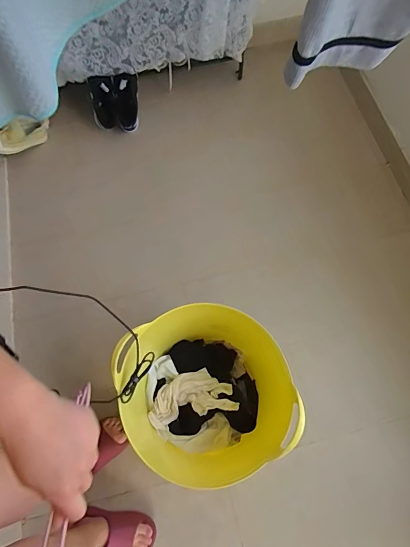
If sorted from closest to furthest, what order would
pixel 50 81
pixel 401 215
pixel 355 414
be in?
1. pixel 50 81
2. pixel 355 414
3. pixel 401 215

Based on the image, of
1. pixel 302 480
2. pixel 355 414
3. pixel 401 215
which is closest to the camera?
pixel 302 480

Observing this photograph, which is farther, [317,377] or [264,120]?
[264,120]

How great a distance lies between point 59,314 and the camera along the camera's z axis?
1.10 meters

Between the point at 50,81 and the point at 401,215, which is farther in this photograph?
the point at 401,215

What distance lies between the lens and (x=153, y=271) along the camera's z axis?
1197 millimetres

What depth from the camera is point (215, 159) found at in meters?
1.31

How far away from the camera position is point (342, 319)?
121.4cm

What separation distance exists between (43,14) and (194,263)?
2.880ft

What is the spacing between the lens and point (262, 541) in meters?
0.92

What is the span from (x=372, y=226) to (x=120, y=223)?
0.91m

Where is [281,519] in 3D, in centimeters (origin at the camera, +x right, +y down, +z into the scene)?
(20.5, 66.3, 94.0)

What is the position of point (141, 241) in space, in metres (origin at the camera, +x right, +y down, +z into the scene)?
(-0.232, -0.116, 1.264)

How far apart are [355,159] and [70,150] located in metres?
1.05

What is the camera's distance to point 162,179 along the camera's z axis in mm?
1318

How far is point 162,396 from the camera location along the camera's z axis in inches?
36.45

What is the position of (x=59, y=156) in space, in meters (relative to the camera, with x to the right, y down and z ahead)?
(-0.544, -0.436, 1.305)

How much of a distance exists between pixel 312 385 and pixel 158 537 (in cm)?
62.3

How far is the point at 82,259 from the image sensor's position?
1.23 metres

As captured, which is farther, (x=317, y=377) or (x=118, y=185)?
(x=118, y=185)

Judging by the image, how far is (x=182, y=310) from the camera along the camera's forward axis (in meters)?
0.86

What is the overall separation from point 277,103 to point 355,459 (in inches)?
46.74

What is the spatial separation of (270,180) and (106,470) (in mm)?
1097
